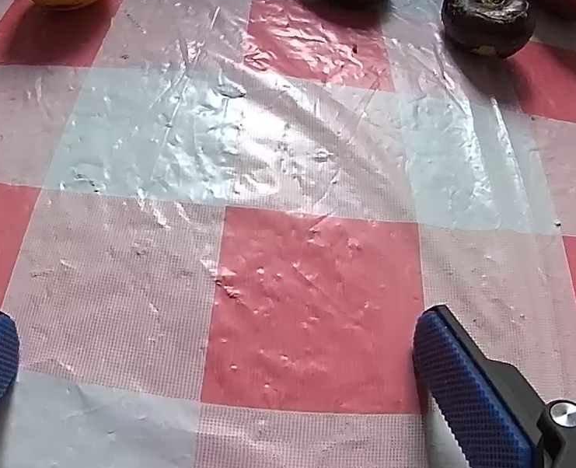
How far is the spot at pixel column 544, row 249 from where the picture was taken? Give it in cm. 14cm
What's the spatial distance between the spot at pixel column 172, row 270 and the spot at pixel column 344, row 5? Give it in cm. 14cm
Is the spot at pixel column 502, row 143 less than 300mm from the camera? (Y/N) Y
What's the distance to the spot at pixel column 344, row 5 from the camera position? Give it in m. 0.20m
